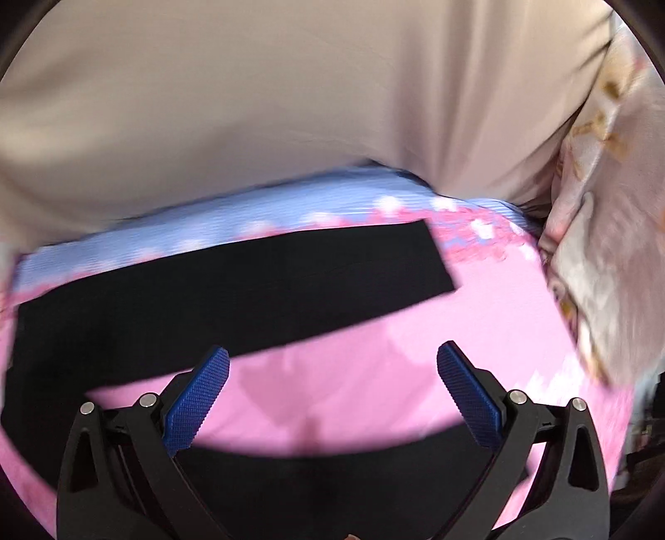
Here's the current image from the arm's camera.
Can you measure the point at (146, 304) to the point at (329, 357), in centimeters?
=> The distance is about 27.2 cm.
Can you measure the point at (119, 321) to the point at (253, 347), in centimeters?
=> The distance is about 23.1 cm.
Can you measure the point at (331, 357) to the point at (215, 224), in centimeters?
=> The distance is about 27.8 cm.
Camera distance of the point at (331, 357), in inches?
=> About 10.7 in.
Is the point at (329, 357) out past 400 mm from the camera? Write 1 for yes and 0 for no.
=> 0
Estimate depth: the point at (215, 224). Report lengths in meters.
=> About 0.390 m.
